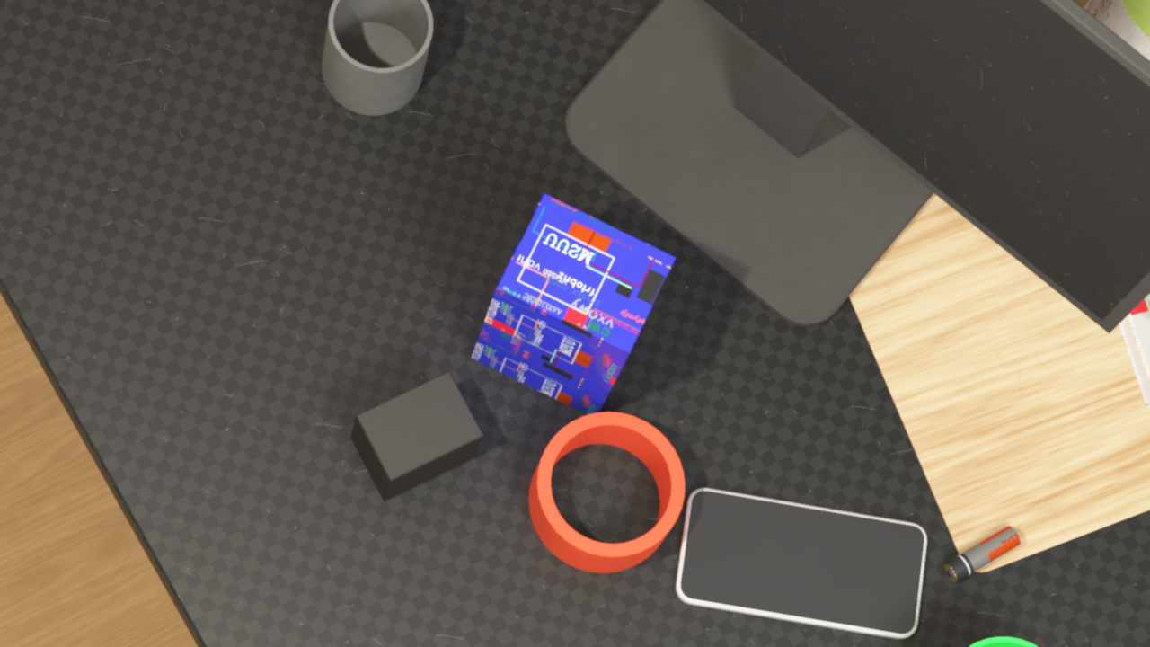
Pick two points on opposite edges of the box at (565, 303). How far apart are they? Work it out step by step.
Physical size ≈ 8.7 cm
Edge pixels: (504, 273), (636, 338)
Size in the image = √((636 - 504)² + (338 - 273)²) = 147 px
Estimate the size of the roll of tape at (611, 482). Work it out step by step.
Physical size ≈ 10.1 cm
Edge pixels: (561, 559), (650, 425)
Size in the image = √((650 - 561)² + (559 - 425)²) = 161 px
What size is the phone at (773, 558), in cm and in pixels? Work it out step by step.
Physical size ≈ 15.6 cm
Edge pixels: (681, 543), (921, 583)
Size in the image = √((921 - 681)² + (583 - 543)²) = 243 px
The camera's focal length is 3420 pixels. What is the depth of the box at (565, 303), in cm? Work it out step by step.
Distance from the camera = focal length · physical size / size in the image = 3420 · 8.7 / 147 = 202.4 cm
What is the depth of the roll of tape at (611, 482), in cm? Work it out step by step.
Distance from the camera = focal length · physical size / size in the image = 3420 · 10.1 / 161 = 214.5 cm
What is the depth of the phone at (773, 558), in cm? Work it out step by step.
Distance from the camera = focal length · physical size / size in the image = 3420 · 15.6 / 243 = 219.6 cm
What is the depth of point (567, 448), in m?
2.158
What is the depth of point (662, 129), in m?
2.233
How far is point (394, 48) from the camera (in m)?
2.233
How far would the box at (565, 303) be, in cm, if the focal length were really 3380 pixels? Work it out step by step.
Distance from the camera = focal length · physical size / size in the image = 3380 · 8.7 / 147 = 200.0 cm
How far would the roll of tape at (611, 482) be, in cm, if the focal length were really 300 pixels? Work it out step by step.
Distance from the camera = focal length · physical size / size in the image = 300 · 10.1 / 161 = 18.8 cm
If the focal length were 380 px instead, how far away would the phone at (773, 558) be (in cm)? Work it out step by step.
Distance from the camera = focal length · physical size / size in the image = 380 · 15.6 / 243 = 24.4 cm
